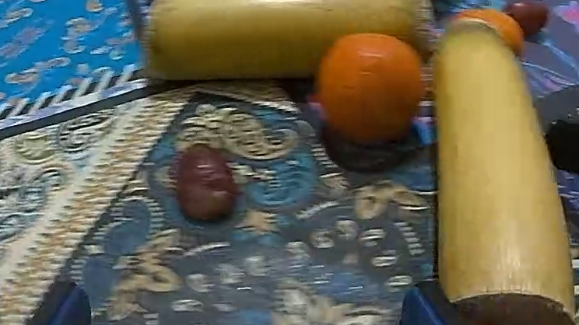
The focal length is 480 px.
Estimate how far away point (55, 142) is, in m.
0.175
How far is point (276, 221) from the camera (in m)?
0.145
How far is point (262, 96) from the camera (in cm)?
18.4
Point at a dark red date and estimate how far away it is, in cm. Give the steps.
Position in the image: (203, 181)
Endpoints: (192, 145), (217, 221)
Span in the image = √((217 - 192)² + (221 - 145)²) = 80 px
Physical span ≈ 2.6 cm
Depth = focal length · physical span / span in the image = 480 · 2.6 / 80 = 15.6 cm
